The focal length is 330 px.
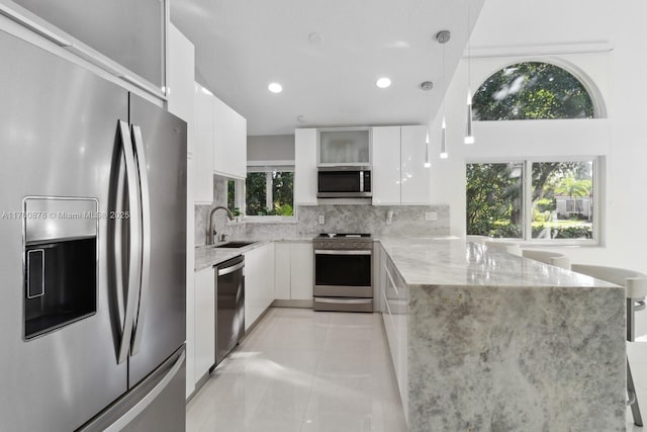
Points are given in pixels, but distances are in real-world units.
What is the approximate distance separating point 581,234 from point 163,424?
540 centimetres

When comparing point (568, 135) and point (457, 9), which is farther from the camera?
point (568, 135)

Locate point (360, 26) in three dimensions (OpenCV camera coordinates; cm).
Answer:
(32, -166, 293)

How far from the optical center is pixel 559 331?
1.49 metres

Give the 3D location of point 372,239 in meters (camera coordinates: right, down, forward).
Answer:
(0.61, 0.29, 4.15)

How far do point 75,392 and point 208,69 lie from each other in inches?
132

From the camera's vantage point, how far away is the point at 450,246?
2.98 m

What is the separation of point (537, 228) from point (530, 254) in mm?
1868

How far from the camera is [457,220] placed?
15.4ft

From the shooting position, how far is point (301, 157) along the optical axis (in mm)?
4461

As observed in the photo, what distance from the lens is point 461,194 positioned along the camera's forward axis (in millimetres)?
4691

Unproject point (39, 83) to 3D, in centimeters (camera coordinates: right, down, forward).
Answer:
(-70, -33, 83)

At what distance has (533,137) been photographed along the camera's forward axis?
15.0 ft

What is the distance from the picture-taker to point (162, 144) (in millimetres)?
1351

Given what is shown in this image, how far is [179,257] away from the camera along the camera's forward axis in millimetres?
1492

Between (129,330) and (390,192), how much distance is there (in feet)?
12.0

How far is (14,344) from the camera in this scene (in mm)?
767

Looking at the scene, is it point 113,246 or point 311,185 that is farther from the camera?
point 311,185

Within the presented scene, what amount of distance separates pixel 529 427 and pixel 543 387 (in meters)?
0.19

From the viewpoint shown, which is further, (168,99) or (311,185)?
(311,185)

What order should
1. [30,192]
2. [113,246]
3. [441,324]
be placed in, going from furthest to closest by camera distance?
[441,324] > [113,246] > [30,192]

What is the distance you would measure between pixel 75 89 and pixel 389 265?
91.6 inches

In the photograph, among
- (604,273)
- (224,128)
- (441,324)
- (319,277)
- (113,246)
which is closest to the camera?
(113,246)
